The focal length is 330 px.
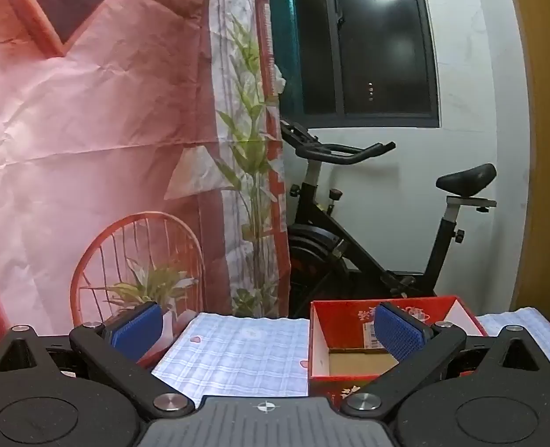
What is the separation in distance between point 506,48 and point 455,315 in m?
1.04

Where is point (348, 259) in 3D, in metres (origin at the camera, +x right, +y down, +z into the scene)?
(0.312, 0.152, 1.366)

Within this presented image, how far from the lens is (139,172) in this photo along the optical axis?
0.65 m

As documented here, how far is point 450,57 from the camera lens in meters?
1.19

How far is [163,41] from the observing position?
66.1 centimetres

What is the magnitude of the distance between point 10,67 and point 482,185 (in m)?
1.30

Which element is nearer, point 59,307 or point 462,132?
point 59,307

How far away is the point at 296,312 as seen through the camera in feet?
4.81

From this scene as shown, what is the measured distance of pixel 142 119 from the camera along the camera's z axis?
0.64m

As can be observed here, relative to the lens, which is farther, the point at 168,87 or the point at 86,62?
the point at 168,87

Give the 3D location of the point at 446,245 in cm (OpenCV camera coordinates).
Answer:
(65.4, 8.4, 113.4)

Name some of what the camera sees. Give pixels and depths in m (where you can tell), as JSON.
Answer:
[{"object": "bench", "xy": [239, 351], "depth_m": 0.675}, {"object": "dark window", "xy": [362, 26]}]

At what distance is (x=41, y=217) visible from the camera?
45.5cm

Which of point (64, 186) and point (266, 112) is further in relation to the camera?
point (266, 112)

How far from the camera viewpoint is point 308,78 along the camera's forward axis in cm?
166.7

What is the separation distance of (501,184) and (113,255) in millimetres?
1419

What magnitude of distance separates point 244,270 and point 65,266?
0.63 m

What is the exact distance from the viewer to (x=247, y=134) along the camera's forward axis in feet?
3.36
